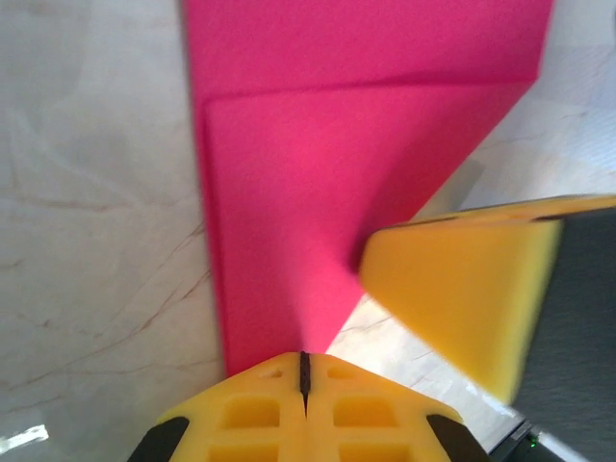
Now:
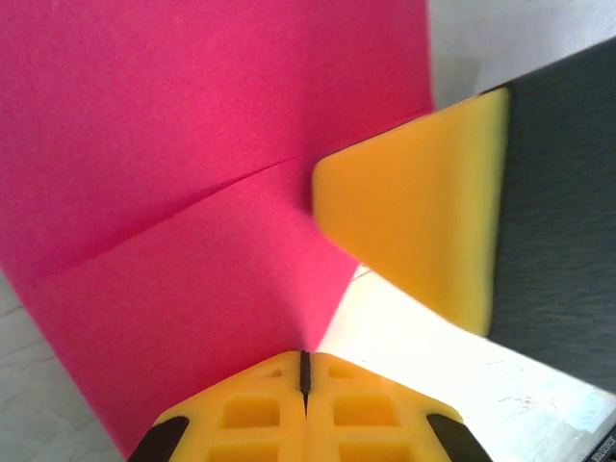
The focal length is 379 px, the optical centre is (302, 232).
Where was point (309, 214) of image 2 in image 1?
moved
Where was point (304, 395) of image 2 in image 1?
on the gripper
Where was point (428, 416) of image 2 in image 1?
on the gripper
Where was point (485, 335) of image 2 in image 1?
moved
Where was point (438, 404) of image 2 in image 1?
on the gripper
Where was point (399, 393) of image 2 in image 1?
on the gripper
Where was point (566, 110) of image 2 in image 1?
moved
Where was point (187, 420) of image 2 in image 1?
on the gripper
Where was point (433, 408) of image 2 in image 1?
on the gripper
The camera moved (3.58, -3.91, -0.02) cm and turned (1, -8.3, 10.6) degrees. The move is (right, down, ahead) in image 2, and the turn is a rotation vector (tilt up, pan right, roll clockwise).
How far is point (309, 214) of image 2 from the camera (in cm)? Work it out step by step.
Same point in image 1: it moved, so can't triangulate
Estimated depth ≈ 8.4 cm
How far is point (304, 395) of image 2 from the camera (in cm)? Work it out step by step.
Same point in image 1: it moves with the camera, so can't triangulate
Estimated depth ≈ 7.0 cm
